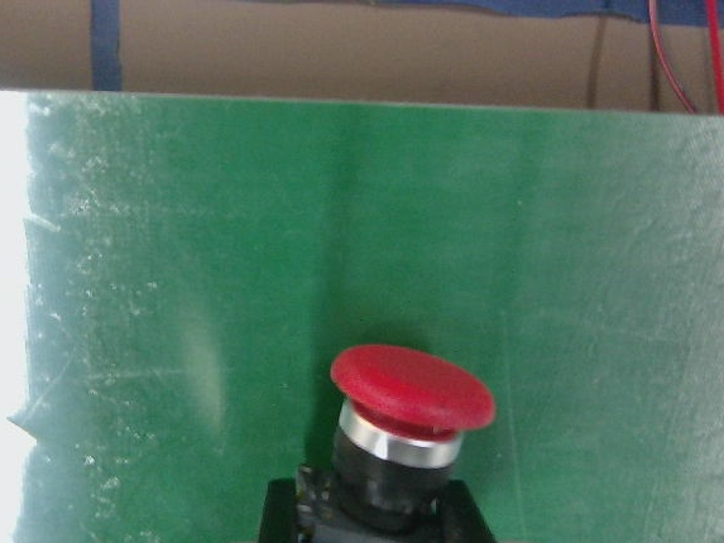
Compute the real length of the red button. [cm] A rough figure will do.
4 cm
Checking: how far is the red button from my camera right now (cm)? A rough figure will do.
13 cm
